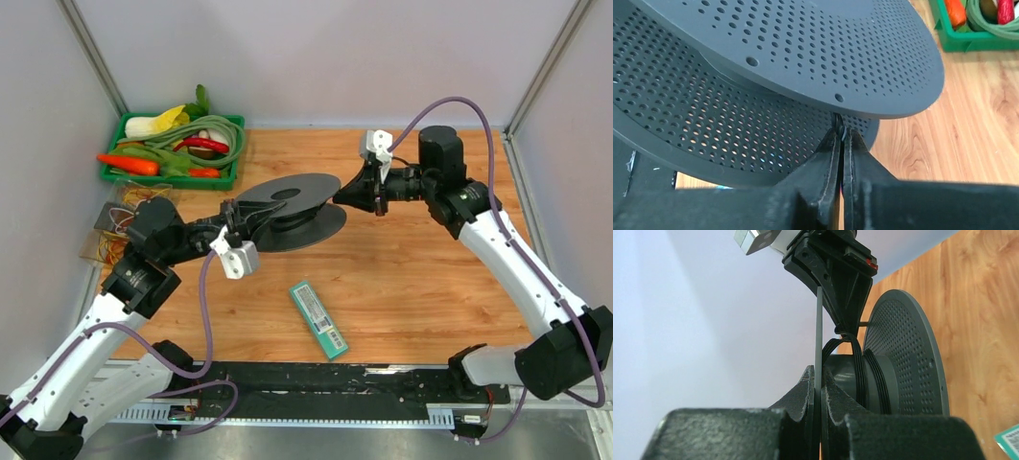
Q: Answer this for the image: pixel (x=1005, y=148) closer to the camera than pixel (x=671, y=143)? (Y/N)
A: N
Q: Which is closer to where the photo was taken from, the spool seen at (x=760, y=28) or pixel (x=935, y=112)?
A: spool seen at (x=760, y=28)
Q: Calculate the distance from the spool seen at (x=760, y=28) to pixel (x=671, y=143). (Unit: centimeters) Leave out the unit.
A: 6.2
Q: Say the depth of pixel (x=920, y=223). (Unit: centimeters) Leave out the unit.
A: 3.1
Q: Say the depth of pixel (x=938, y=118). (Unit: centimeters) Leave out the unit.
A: 48.0
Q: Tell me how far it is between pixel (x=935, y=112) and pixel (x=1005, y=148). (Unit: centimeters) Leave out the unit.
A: 12.6
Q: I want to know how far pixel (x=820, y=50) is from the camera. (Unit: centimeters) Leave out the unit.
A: 11.0
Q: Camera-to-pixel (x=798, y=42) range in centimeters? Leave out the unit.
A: 10.4
